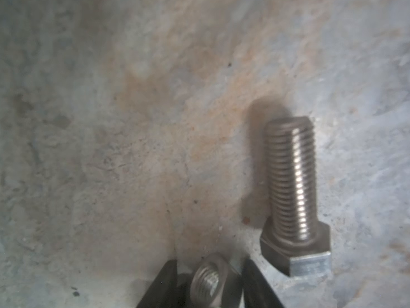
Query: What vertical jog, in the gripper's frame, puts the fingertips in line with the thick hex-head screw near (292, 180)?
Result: 5.3 centimeters up relative to the gripper axis.
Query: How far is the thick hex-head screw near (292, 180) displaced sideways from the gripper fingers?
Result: 2.9 centimeters right, roughly.
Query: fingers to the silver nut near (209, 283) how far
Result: Estimated at 1.0 centimeters.
